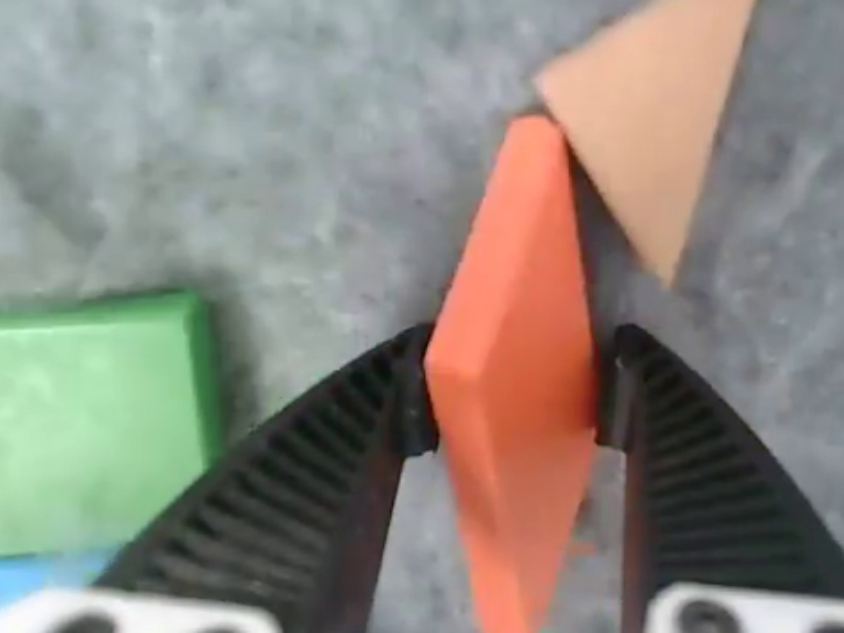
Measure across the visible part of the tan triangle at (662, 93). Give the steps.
Physical span ≈ 2.3 cm
Endpoints: (551, 62), (723, 111)
Span in pixels = √((723 - 551)² + (111 - 62)²) = 179 px
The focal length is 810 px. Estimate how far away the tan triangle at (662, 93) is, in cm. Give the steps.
Distance = focal length · physical span / span in pixels = 810 · 2.3 / 179 = 10.4 cm
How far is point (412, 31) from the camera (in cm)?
10.7
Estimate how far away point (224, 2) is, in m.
0.105
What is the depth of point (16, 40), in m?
0.105
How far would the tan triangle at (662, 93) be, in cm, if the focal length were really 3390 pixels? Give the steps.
Distance = focal length · physical span / span in pixels = 3390 · 2.3 / 179 = 43.6 cm
